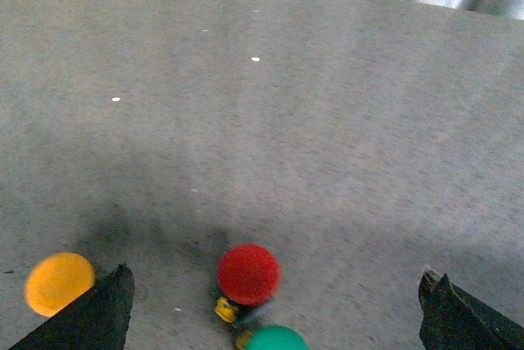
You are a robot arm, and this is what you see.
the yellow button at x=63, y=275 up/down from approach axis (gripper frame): 2.9 inches down
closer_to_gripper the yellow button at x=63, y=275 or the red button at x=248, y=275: the red button
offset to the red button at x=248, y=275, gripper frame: 0.2 inches left, 2.7 inches down, 3.1 inches forward
